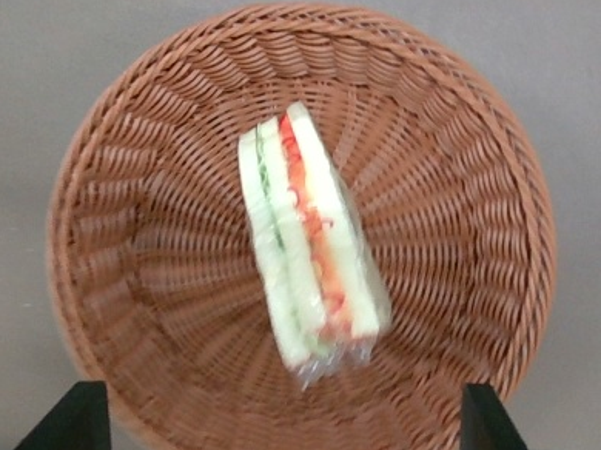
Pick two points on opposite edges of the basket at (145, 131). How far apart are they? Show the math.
Real size ≈ 28.8 cm
Edge pixels: (129, 425), (474, 71)
Size in pixels = √((474 - 129)² + (425 - 71)²) = 494 px
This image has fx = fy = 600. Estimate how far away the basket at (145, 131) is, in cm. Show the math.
Distance = focal length × real size / size in pixels = 600 × 28.8 / 494 = 35.0 cm
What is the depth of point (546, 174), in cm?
38.9
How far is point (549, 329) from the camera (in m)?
0.403
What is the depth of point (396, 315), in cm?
38.6
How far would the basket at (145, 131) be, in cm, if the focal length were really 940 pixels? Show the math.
Distance = focal length × real size / size in pixels = 940 × 28.8 / 494 = 54.8 cm
